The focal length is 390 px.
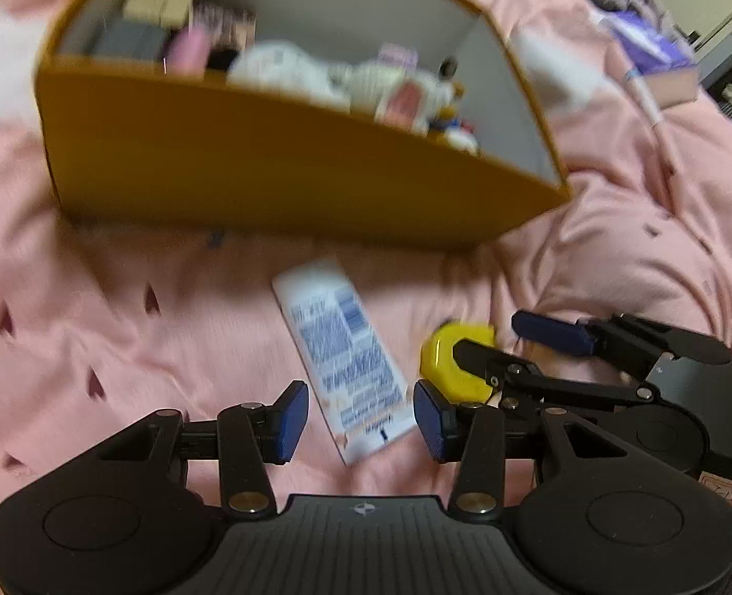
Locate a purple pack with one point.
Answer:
(657, 50)

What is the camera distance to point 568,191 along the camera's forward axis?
0.228m

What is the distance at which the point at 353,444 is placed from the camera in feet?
0.695

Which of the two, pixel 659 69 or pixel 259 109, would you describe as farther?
pixel 659 69

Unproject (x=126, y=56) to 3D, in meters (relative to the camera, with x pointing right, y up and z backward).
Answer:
(-0.108, 0.108, -0.123)

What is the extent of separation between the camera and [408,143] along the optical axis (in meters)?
0.159

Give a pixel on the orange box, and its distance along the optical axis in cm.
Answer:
(279, 169), 16.4 cm

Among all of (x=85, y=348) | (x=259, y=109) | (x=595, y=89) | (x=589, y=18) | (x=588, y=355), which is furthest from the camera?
(x=589, y=18)

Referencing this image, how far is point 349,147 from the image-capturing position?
156 mm

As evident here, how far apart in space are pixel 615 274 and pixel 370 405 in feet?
0.575

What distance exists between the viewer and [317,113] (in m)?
0.132

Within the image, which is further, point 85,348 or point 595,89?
point 595,89

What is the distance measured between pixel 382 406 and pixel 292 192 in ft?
0.428

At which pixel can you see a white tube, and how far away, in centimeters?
(346,361), 21.4 centimeters

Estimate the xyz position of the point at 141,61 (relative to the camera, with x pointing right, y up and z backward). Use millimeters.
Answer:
(-101, 106, -128)

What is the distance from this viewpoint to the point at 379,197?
20.4 centimetres

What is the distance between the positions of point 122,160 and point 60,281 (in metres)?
0.064

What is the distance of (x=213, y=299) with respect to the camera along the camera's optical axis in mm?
200

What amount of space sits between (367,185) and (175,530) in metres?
0.173

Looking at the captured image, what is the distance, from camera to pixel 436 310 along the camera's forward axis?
26.4cm
